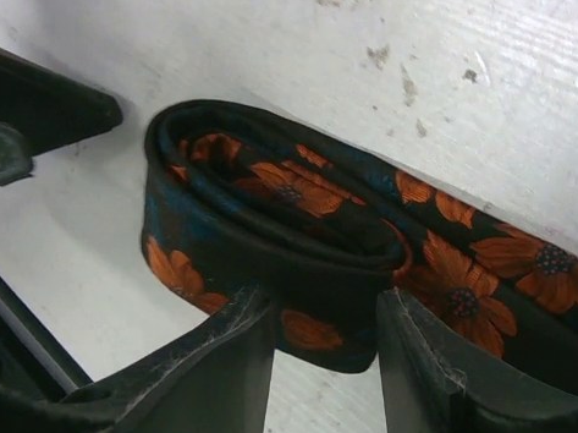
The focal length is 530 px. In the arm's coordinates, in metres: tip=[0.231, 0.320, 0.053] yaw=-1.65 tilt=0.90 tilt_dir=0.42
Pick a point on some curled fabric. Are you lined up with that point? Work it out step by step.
Curled fabric: at (282, 213)
Going straight down, the gripper lands at: (346, 288)
Error right in the picture ≈ -0.031 m
Error up in the picture ≈ 0.021 m
Picture right, in the arm's axes = (cos(yaw), sin(yaw)) = (cos(-1.65), sin(-1.65)) = (-0.079, -0.997)
Picture up, in the arm's axes = (-sin(yaw), cos(yaw)) = (0.997, -0.079)
Move = error right × picture right + error up × picture up = -0.031 × (-0.079, -0.997) + 0.021 × (0.997, -0.079) = (0.023, 0.029) m
Goal = tip + move = (0.231, 0.320) + (0.023, 0.029) = (0.254, 0.349) m
Length of the move = √(0.023² + 0.029²) = 0.037 m
Lined up (within 0.02 m)? 0.037 ≥ 0.02, so no
